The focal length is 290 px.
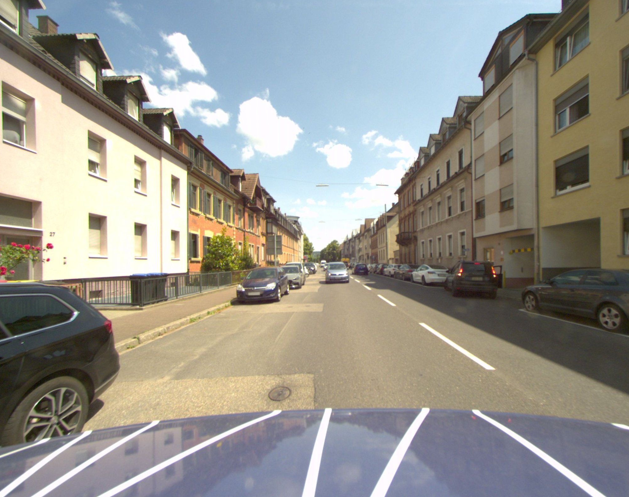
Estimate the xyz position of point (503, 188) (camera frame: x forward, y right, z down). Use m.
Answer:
(15.62, 10.50, -3.31)

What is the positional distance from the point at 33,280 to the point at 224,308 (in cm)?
563

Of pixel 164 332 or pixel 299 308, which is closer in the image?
pixel 164 332

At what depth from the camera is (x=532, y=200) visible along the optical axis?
13923 millimetres

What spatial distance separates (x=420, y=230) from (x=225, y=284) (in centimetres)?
2306

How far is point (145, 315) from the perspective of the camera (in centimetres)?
922

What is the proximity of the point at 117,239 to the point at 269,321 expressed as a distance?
8536 mm

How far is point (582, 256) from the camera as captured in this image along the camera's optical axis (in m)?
13.1

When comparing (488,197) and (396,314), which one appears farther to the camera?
(488,197)

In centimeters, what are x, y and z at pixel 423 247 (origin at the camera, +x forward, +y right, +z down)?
(3153, 1219, -7)

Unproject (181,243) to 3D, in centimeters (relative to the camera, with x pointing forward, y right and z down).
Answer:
(1758, -781, -25)

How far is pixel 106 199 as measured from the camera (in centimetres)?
1223

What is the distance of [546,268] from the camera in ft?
43.1

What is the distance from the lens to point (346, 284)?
2147cm

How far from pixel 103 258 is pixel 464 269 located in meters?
14.9

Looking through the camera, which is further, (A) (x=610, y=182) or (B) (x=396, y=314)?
(A) (x=610, y=182)

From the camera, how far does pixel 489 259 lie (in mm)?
18341

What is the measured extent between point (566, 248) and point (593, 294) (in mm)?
8572

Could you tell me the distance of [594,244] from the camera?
13058 millimetres

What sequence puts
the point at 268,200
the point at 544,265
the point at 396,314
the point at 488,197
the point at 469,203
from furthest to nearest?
the point at 268,200, the point at 469,203, the point at 488,197, the point at 544,265, the point at 396,314

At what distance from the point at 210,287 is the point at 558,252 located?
1699cm

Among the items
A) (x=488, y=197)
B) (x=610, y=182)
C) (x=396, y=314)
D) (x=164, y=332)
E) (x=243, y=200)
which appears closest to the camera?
(x=164, y=332)

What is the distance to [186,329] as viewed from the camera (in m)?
7.99
